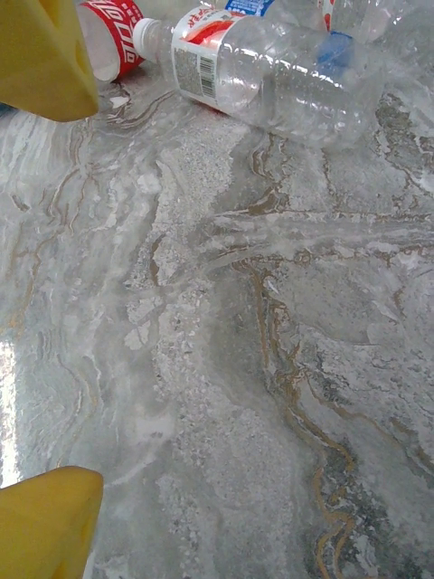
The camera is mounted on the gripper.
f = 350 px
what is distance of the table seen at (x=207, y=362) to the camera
Approximately 0.169 meters.

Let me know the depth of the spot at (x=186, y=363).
0.169 meters or so.

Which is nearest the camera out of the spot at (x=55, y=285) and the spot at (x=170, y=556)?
the spot at (x=170, y=556)

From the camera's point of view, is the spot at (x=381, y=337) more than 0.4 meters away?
No.

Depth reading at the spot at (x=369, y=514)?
About 0.129 meters.

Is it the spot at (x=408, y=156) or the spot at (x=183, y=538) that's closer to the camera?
The spot at (x=183, y=538).

